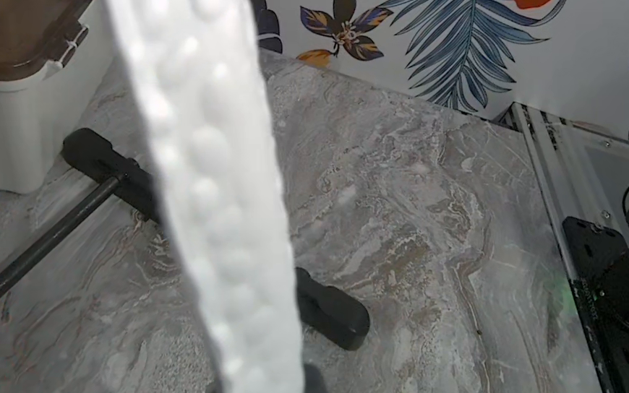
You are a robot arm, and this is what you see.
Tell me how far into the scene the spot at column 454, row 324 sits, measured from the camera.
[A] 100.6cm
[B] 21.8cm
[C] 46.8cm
C
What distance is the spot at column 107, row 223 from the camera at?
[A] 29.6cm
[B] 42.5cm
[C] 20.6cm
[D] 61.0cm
B
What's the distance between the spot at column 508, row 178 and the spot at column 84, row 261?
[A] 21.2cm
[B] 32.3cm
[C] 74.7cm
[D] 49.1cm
D
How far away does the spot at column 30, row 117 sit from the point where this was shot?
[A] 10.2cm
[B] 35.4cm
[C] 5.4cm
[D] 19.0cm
B
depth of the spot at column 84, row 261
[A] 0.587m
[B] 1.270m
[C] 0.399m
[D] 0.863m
C
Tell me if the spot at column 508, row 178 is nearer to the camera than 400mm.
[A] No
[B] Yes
A
